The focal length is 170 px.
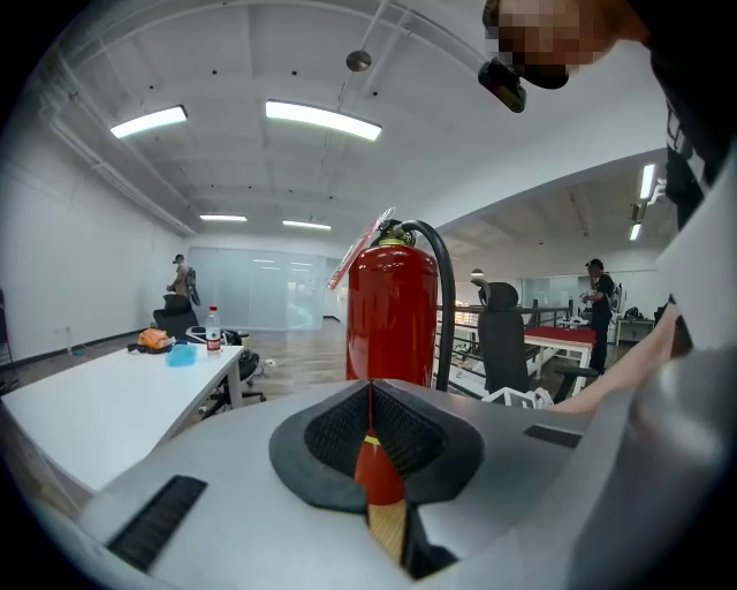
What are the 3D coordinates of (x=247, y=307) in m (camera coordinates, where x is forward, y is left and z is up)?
(4.481, 3.586, -0.366)

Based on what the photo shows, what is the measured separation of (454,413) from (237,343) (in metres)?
1.768

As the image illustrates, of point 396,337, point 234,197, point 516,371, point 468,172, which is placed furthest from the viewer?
point 234,197

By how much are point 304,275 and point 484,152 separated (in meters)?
5.223

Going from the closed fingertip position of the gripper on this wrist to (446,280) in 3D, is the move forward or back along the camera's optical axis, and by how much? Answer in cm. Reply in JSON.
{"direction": "forward", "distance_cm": 6.4}

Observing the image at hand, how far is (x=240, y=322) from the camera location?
14.322 feet

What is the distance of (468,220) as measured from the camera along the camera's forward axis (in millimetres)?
2109

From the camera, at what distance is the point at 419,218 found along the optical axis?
112.84 inches

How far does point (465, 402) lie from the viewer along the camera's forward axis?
70 mm

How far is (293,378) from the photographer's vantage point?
202.3 cm

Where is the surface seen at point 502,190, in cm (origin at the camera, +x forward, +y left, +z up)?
(148.2, -146.2, 114.8)

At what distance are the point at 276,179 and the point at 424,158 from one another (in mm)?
3321

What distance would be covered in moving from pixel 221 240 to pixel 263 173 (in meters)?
2.574

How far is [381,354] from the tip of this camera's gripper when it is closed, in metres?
0.100

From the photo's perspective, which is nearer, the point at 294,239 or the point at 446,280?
the point at 446,280

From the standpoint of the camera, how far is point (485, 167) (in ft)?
5.356

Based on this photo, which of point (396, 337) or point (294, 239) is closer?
point (396, 337)

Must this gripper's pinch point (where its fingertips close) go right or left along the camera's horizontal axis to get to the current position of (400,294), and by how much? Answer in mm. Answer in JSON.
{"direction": "right", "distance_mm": 28}

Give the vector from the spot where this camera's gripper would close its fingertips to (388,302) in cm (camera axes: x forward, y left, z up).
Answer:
(9.7, -1.4, 4.4)

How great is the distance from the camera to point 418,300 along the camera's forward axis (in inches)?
8.16

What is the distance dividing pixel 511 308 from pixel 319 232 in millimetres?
5781

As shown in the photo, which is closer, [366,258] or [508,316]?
[366,258]

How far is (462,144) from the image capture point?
6.104 ft

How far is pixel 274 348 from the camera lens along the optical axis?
10.272 ft

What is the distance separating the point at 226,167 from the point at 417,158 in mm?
4065

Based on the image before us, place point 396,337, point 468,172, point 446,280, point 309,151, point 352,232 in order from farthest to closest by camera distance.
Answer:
point 352,232
point 309,151
point 468,172
point 396,337
point 446,280

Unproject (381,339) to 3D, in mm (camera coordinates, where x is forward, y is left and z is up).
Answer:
(208, -14, -55)
